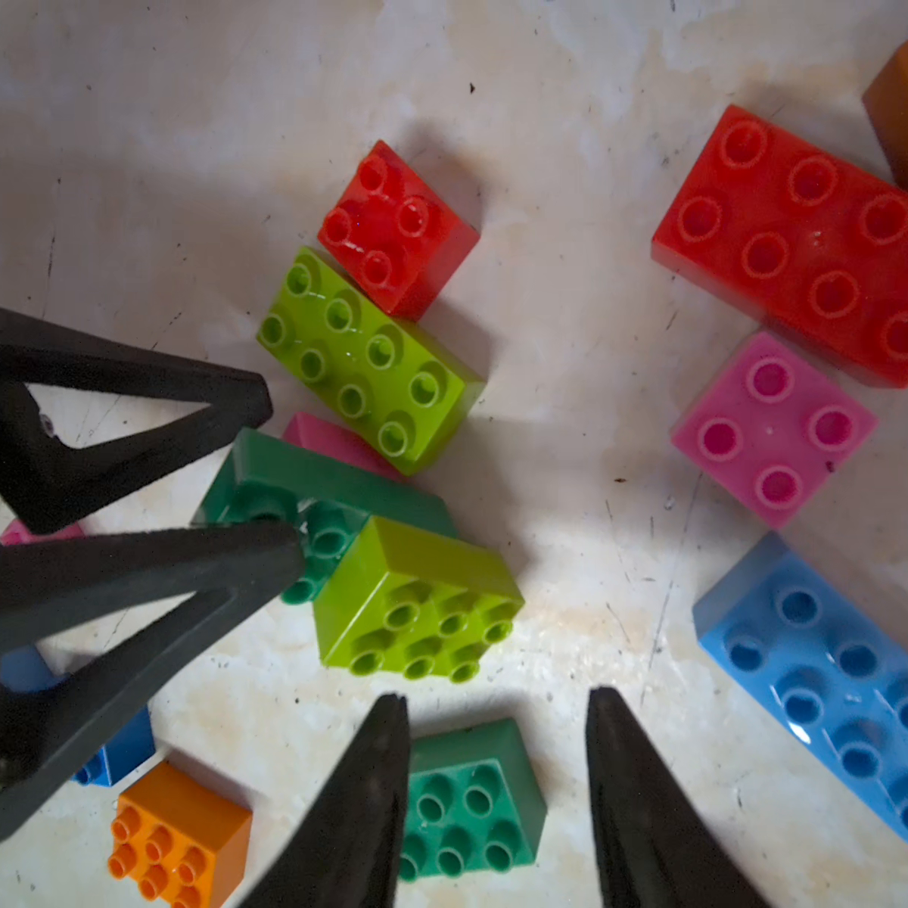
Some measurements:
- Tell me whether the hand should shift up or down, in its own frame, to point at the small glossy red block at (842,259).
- Up
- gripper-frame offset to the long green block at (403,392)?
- 1.0 inches to the left; 1.4 inches up; 2.9 inches forward
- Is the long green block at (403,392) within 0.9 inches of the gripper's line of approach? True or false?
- False
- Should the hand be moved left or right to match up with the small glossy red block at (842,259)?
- Right
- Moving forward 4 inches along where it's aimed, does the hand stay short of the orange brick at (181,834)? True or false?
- False
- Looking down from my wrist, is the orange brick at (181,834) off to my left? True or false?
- True
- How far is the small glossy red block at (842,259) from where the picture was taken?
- 4.4 inches
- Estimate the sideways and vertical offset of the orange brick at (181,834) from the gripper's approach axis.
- 4.6 inches to the left; 4.6 inches down
